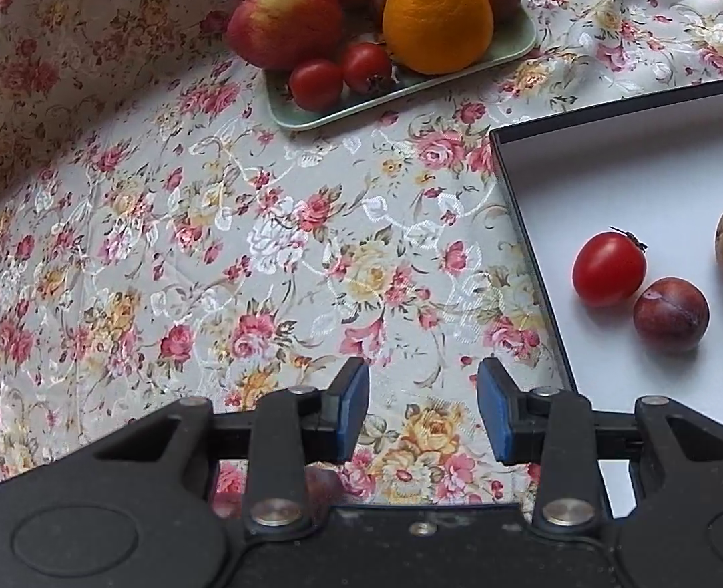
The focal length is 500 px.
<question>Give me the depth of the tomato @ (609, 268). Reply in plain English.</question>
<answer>Relative to the camera, the tomato @ (609, 268) sits at a depth of 0.203 m.</answer>
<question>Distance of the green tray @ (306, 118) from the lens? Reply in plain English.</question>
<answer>The z-distance from the camera to the green tray @ (306, 118) is 0.305 m.</answer>
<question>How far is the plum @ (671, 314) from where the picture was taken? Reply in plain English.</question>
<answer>Along the camera's viewing axis, the plum @ (671, 314) is 0.187 m out.</answer>
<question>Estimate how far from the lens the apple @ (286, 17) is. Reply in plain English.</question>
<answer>The picture puts the apple @ (286, 17) at a depth of 0.262 m.</answer>
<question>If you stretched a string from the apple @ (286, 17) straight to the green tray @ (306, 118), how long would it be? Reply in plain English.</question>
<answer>The apple @ (286, 17) and the green tray @ (306, 118) are 0.068 m apart.</answer>
